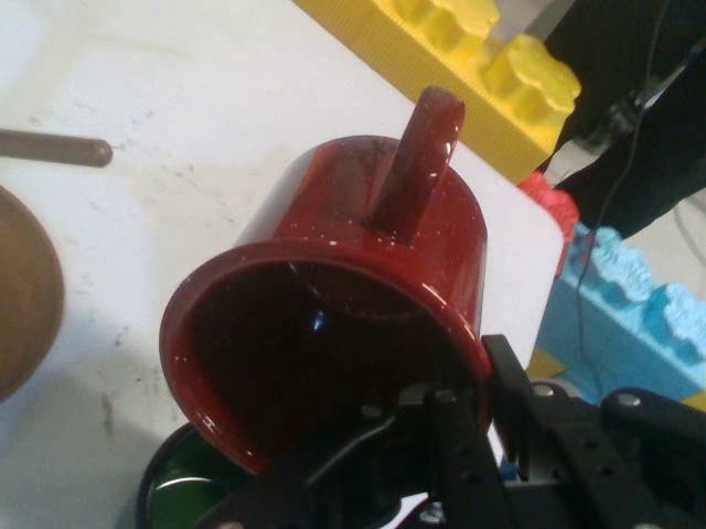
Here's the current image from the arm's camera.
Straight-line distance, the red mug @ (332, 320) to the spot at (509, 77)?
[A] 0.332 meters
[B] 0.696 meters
B
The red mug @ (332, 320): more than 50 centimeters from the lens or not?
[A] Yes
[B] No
B
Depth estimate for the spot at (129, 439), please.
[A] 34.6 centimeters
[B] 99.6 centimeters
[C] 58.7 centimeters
A
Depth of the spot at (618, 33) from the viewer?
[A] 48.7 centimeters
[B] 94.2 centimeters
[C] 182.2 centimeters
B
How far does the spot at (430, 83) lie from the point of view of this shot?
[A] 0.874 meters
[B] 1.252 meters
A
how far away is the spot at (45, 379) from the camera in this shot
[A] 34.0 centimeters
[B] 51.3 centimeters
A
